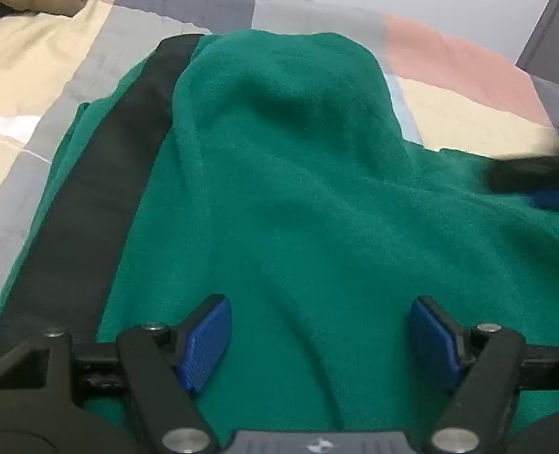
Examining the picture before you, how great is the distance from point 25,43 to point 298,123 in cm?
32.1

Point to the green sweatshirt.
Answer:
(299, 194)

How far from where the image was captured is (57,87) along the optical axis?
33.9 centimetres

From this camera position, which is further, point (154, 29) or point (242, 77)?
point (154, 29)

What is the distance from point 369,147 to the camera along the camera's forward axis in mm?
234

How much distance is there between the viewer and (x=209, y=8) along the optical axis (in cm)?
47.1

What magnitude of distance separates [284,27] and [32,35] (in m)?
0.277

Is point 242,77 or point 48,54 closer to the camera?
point 242,77

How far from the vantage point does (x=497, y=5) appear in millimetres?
1442

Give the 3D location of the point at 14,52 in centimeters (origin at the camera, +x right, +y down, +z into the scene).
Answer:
(-25.4, -16.0, 35.9)

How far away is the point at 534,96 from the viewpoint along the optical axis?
1.890 ft

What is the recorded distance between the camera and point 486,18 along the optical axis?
4.842ft

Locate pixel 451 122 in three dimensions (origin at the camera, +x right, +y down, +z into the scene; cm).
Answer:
(18.7, -11.5, 47.2)

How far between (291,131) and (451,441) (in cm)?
19.0

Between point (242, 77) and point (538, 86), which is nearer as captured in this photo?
point (242, 77)

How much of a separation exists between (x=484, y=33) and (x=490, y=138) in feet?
4.380

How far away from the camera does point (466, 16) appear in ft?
4.812

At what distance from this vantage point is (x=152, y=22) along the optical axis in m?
0.432
